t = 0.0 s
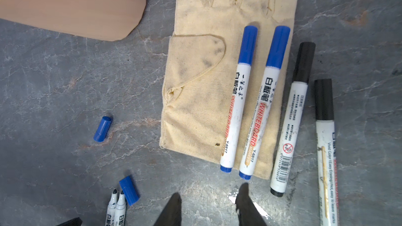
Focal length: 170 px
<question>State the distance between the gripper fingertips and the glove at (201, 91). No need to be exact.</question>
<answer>0.12 meters</answer>
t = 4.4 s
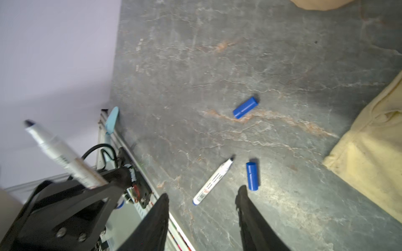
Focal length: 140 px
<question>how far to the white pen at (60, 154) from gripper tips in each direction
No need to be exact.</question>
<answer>left by 0.12 meters, up by 0.01 meters, forward by 0.03 meters</answer>
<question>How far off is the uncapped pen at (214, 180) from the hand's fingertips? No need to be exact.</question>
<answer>0.15 meters</answer>
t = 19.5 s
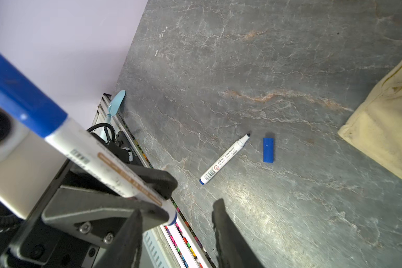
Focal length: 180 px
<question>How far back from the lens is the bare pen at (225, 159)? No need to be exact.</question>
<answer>0.30 meters</answer>
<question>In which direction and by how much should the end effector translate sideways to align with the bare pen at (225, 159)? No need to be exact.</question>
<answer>right by 0.08 meters</answer>
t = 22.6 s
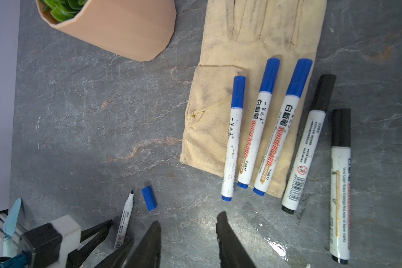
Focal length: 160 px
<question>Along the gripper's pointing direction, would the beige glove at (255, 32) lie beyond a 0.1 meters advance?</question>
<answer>yep</answer>
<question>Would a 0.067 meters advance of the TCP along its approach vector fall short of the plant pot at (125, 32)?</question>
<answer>yep</answer>
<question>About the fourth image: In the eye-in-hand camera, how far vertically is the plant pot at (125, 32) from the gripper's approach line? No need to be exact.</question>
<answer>up by 0.11 meters</answer>
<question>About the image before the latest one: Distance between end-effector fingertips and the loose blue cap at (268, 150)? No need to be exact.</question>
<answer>0.21 meters</answer>
